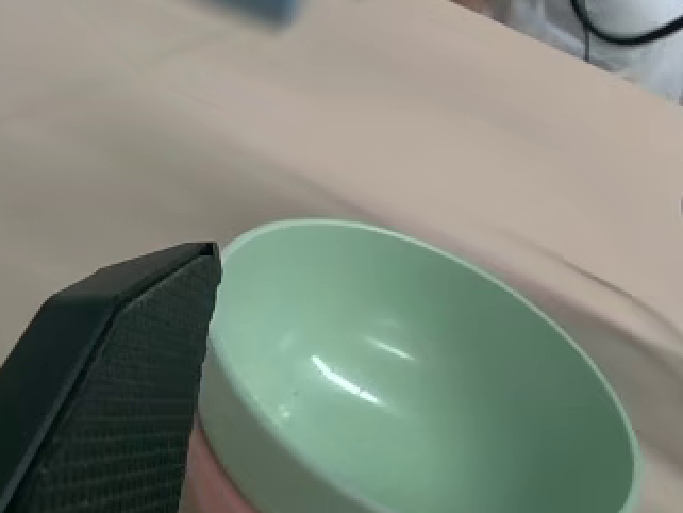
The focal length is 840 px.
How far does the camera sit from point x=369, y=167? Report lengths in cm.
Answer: Around 47.9 centimetres.
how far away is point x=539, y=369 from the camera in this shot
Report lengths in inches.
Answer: Around 11.5 inches.
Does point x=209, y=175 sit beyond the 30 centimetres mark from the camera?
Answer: Yes.
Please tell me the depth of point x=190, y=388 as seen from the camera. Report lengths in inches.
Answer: Around 3.7 inches.
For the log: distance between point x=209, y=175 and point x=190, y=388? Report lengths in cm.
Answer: Around 34.0 centimetres.
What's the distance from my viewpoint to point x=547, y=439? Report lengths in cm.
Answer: Around 27.9 centimetres.
